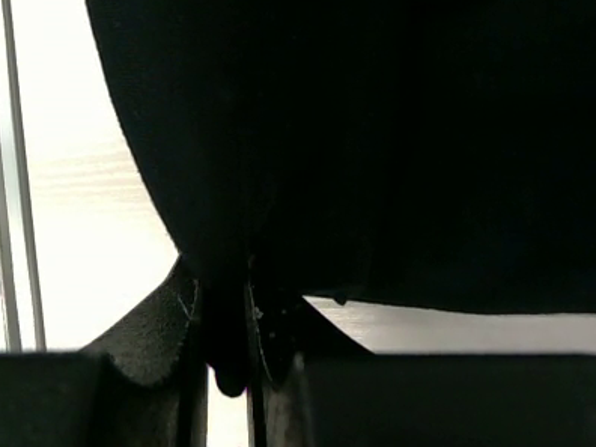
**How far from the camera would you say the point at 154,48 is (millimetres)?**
131

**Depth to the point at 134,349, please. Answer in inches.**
3.2

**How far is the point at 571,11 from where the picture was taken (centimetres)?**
15.2

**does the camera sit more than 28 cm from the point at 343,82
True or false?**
False

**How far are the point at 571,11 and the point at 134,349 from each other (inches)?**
5.3

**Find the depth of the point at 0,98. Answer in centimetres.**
24.0

